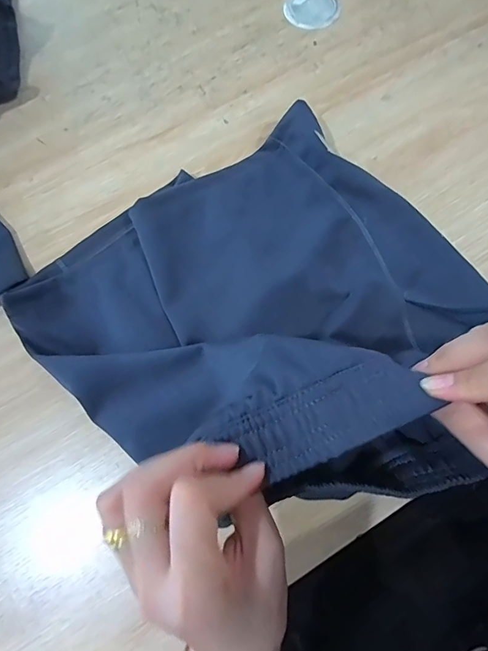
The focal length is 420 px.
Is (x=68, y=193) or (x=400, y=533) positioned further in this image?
(x=68, y=193)

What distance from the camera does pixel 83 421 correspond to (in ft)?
1.229

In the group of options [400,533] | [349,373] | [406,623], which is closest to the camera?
[349,373]

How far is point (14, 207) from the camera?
43.4cm

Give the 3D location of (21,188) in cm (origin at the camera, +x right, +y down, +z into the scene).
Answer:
(-23.4, -14.4, 44.1)

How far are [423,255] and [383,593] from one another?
0.292 metres

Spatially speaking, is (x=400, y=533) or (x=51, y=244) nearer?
(x=400, y=533)

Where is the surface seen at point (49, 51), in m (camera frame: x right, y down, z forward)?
(-0.231, -0.327, 0.493)

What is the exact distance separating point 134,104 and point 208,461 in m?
0.428

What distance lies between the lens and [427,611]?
0.337 m

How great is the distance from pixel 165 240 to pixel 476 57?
405 mm

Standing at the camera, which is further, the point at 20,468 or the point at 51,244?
the point at 51,244

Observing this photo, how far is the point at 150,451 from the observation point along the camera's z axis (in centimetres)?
35.1

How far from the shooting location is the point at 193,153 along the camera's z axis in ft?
1.457

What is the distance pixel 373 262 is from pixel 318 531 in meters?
0.237

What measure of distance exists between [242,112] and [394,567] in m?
0.468

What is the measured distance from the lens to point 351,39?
480mm

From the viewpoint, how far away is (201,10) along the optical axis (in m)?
0.502

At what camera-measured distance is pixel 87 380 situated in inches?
14.09

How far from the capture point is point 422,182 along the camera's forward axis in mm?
419

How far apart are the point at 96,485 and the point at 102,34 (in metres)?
0.507

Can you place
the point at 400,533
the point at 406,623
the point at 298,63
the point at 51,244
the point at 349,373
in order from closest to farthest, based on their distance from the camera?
1. the point at 349,373
2. the point at 406,623
3. the point at 400,533
4. the point at 51,244
5. the point at 298,63

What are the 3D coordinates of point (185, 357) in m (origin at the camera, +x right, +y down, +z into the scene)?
(-0.049, 0.027, 0.354)
